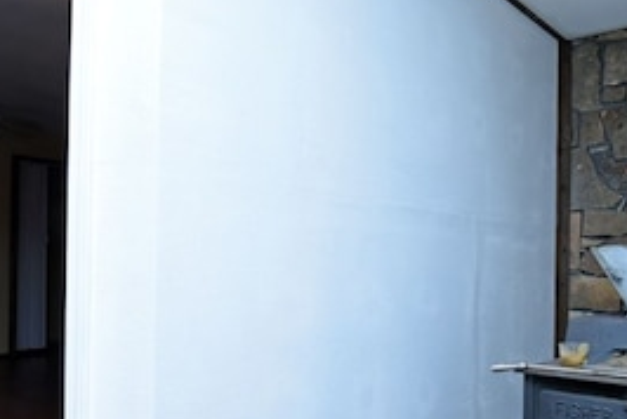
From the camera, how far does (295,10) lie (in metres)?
2.28

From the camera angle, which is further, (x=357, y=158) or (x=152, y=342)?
(x=357, y=158)

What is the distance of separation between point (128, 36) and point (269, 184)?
1.88 feet

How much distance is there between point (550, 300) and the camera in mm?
3476

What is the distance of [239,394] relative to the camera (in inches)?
77.7

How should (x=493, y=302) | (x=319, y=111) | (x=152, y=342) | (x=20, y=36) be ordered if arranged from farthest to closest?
(x=20, y=36), (x=493, y=302), (x=319, y=111), (x=152, y=342)

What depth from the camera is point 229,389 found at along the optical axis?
195 centimetres

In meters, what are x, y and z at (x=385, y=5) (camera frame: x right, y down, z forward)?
(0.32, -0.81, 2.62)

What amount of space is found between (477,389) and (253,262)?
1507 mm

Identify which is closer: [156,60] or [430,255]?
[156,60]

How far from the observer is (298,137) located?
87.9 inches

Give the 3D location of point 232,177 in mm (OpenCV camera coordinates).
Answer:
(-225, -84, 2024)

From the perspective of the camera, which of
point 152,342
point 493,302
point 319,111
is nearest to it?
point 152,342

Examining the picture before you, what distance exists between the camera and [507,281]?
124 inches

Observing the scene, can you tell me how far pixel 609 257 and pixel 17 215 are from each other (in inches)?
259

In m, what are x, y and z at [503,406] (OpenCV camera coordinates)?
(1.02, 1.06, 3.10)

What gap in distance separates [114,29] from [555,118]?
263 cm

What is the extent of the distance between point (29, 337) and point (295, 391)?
5.97 metres

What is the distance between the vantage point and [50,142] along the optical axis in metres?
7.37

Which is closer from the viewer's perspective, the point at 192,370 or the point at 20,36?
the point at 192,370

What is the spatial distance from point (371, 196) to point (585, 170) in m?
1.75

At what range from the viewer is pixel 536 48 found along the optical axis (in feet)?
11.5

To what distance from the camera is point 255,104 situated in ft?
6.93
